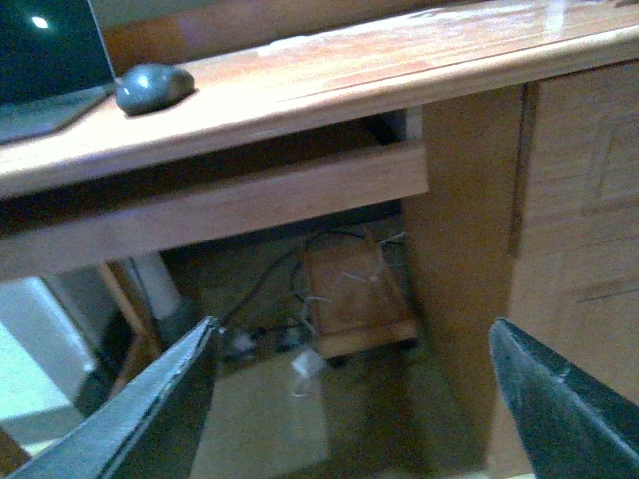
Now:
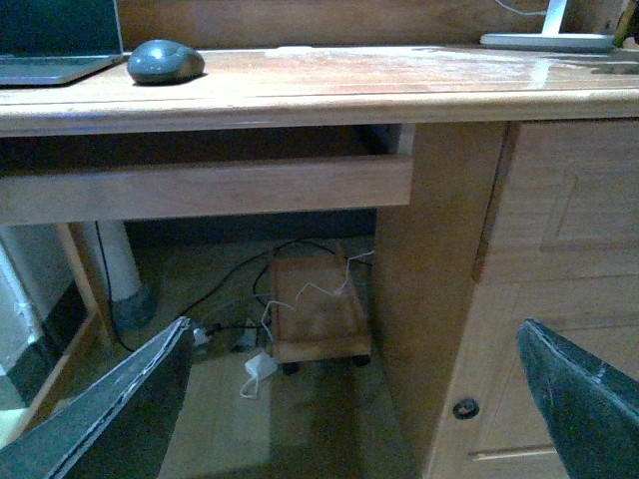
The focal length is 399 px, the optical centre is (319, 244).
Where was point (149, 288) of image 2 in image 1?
[189, 302]
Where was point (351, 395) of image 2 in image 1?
[403, 381]
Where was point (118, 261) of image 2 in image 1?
[154, 281]
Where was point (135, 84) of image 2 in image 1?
[126, 115]
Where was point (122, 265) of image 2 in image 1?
[159, 285]
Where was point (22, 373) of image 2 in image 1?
[85, 400]
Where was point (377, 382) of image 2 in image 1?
[427, 364]
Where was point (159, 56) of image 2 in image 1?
[145, 82]
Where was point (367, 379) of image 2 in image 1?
[417, 363]
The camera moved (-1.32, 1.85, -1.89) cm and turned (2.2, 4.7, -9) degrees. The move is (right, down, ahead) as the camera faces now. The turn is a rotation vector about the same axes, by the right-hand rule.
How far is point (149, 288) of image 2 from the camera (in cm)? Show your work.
In image 1: (189, 302)
Lens distortion: small
Without the rotation = (189, 302) rotated by (-2.2, -4.7, 9) degrees = (142, 295)
Shift in x = 142 − 149 = -7 px, too small to triangulate
Estimated depth ≈ 123.8 cm
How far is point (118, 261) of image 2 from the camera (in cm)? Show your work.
In image 1: (154, 281)
Lens distortion: small
Without the rotation = (154, 281) rotated by (-2.2, -4.7, 9) degrees = (109, 268)
Shift in x = 109 − 118 = -9 px, too small to triangulate
Estimated depth ≈ 108.5 cm
